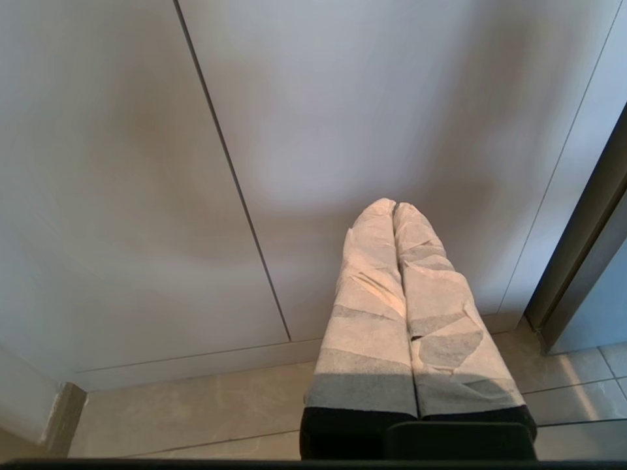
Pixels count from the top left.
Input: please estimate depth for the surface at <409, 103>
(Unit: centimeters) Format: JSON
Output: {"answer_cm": 49.5}
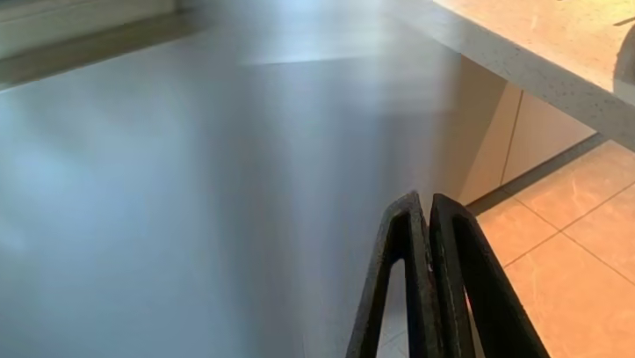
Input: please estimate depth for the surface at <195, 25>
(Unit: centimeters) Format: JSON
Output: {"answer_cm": 71.0}
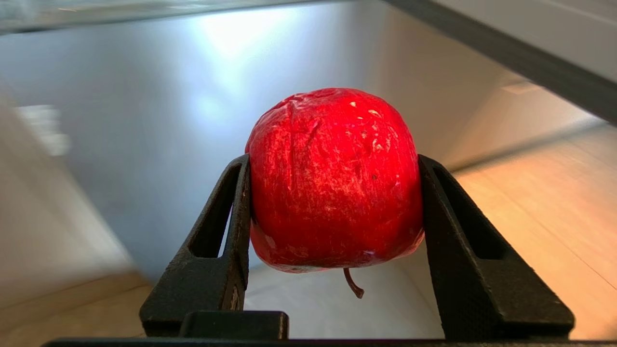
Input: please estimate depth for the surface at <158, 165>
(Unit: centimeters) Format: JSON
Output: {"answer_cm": 60.9}
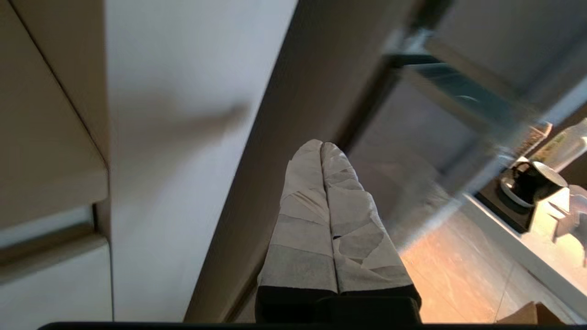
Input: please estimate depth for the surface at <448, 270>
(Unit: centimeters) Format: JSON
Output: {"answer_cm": 165.7}
